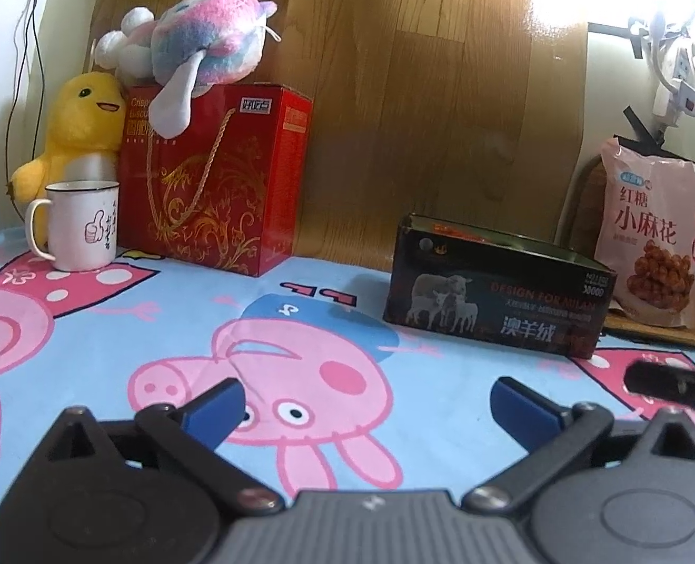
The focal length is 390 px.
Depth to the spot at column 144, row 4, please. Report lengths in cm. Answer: 40.2 cm
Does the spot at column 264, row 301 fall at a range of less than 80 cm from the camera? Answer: yep
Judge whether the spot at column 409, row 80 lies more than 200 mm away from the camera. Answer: yep
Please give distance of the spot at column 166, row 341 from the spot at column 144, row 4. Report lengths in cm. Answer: 50.3 cm
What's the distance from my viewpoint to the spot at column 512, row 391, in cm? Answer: 11.5 cm
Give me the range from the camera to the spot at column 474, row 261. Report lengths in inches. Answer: 11.7 in
